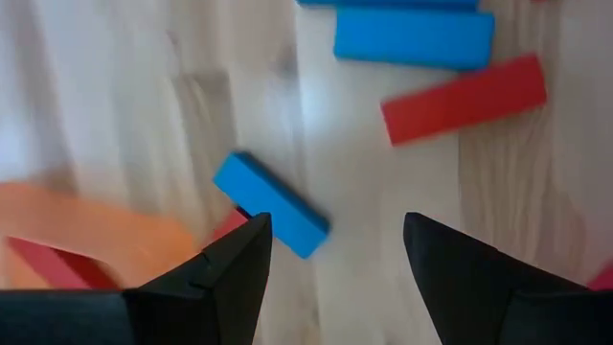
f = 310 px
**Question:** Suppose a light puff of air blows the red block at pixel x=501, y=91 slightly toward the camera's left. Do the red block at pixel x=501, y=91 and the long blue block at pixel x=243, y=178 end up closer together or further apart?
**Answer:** closer together

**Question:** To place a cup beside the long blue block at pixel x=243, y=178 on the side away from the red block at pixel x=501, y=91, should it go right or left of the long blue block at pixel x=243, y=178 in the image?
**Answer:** left

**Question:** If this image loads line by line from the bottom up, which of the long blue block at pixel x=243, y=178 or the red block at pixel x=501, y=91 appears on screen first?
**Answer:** the long blue block

